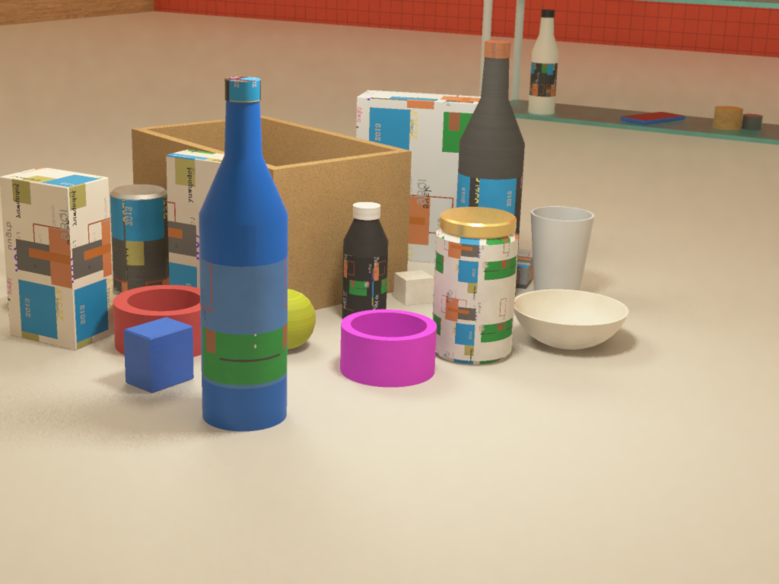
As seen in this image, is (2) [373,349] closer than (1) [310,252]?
Yes

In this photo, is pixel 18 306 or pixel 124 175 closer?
pixel 18 306

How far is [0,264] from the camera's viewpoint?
1.526m

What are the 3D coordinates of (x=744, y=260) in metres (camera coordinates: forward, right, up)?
(1.650, 0.483, 0.043)

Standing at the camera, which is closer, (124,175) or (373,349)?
(373,349)

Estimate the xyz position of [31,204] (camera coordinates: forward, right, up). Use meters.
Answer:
(1.216, -0.359, 0.087)

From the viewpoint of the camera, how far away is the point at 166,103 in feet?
9.254

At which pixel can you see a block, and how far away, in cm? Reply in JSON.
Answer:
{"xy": [413, 287], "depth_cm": 141.2}

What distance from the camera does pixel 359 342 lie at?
1165mm

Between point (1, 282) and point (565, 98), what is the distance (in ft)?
6.349

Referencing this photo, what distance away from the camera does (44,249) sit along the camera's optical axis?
4.012 feet

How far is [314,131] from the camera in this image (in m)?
1.540

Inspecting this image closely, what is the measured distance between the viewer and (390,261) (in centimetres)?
144.9

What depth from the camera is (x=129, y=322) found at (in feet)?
3.983

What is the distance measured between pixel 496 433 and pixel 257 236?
27.4 centimetres

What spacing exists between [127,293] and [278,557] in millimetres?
496

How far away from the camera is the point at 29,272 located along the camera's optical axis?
48.86 inches

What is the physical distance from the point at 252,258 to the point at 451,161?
58.3 cm

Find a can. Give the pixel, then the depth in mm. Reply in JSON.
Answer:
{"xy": [139, 236], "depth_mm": 1388}
